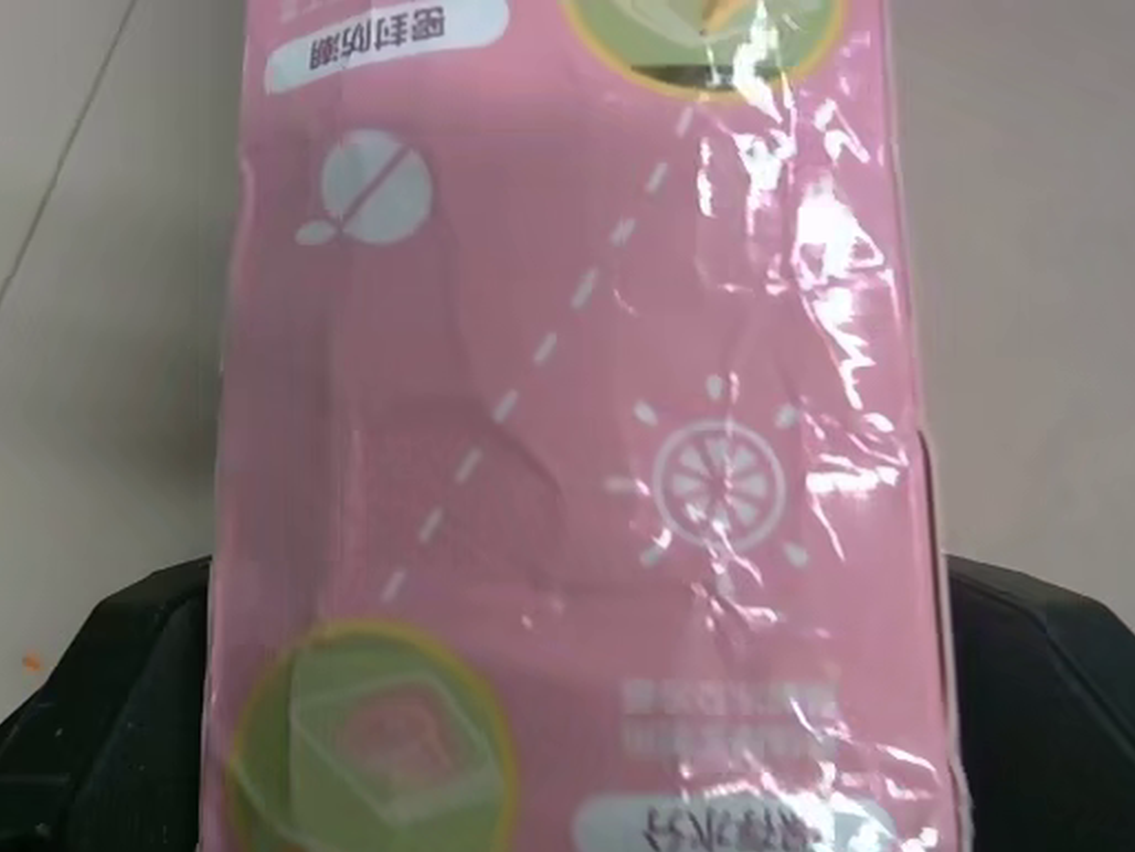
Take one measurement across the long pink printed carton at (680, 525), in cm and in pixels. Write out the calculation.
Real span: about 5.6 cm
Opposite edges: (219, 525), (930, 525)
Span in pixels = 930 - 219 = 711 px
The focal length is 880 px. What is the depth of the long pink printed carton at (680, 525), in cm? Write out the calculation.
Depth = focal length * real span / span in pixels = 880 * 5.6 / 711 = 6.9 cm
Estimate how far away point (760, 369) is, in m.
0.07
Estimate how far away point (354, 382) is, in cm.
6.8
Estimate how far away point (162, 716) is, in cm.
7.1
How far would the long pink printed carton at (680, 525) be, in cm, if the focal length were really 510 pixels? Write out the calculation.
Depth = focal length * real span / span in pixels = 510 * 5.6 / 711 = 4.0 cm
